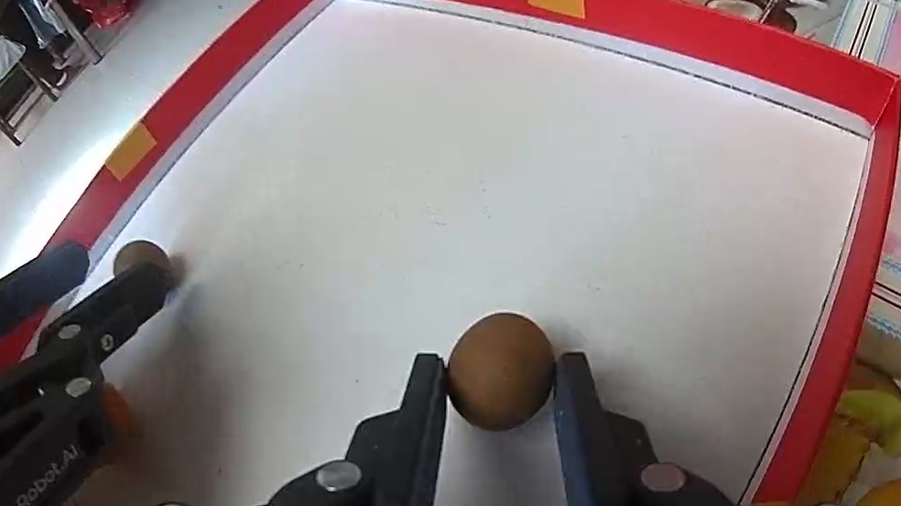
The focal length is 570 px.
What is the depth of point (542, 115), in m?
0.187
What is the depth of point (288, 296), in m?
0.169
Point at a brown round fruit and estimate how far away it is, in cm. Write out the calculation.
Location: (499, 370)
Edges: (500, 313), (500, 429)
Size in the image = 429 - 313 = 116 px
True size ~ 2.5 cm
Depth = focal length * true size / size in the image = 570 * 2.5 / 116 = 12.3 cm
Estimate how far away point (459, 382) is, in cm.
11.6
